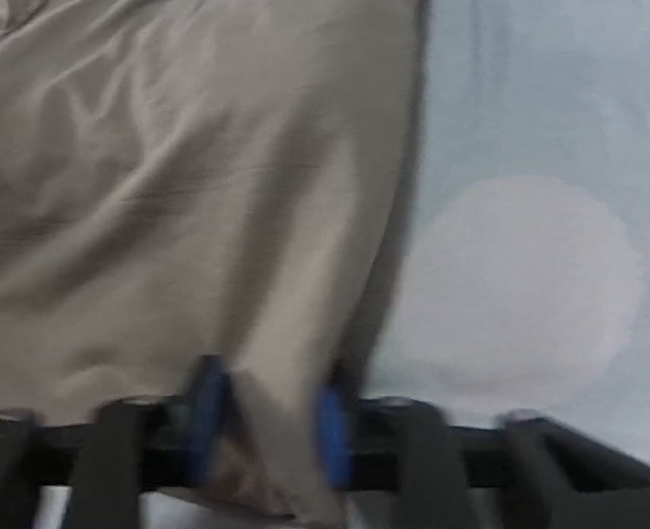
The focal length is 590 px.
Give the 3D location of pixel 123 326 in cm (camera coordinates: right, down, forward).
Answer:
(-5.4, 1.7, 15.7)

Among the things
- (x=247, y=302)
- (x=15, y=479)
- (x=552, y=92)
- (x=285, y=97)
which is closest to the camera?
(x=15, y=479)

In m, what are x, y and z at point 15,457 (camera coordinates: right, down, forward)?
(-0.042, 0.027, 0.072)

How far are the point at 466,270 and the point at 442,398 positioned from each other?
0.122 ft

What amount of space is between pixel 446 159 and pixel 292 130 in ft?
0.186

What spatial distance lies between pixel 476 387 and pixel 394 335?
0.088 feet

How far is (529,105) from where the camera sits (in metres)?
0.191

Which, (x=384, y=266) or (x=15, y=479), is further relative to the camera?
(x=384, y=266)

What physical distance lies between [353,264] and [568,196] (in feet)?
0.244

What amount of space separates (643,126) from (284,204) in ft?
0.402

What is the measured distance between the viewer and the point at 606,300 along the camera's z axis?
15.2 cm

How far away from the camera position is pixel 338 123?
159 mm

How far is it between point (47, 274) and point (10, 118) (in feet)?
0.235

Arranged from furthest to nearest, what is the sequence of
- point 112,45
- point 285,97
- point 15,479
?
point 112,45, point 285,97, point 15,479

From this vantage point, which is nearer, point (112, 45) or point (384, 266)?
point (384, 266)

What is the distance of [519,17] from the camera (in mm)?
212

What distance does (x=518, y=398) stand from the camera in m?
0.146

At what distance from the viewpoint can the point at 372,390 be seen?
0.157 meters

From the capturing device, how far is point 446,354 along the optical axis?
157 millimetres

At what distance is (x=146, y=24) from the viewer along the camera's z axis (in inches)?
8.69

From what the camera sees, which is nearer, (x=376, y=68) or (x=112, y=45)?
(x=376, y=68)

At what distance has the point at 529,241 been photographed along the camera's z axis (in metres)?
0.167

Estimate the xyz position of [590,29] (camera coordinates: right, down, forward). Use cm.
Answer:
(10.3, -8.7, 20.2)
